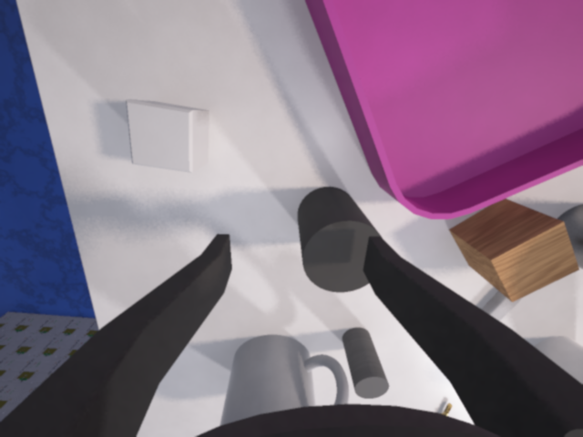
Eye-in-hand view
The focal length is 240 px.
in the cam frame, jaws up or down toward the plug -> Down, in the camera frame.
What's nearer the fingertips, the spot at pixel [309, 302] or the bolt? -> It would be the spot at pixel [309, 302].
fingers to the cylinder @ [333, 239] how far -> 2.1 centimeters in a straight line.
